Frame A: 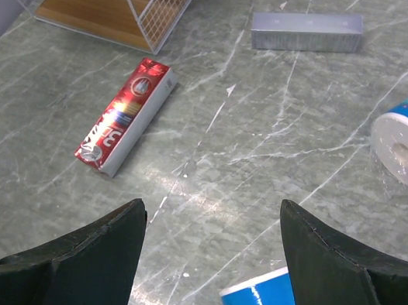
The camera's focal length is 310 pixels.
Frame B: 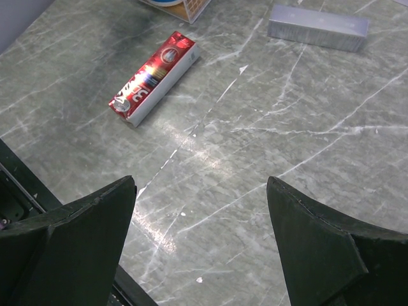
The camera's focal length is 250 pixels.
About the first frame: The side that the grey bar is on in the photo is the right.
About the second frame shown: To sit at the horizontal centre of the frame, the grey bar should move left.
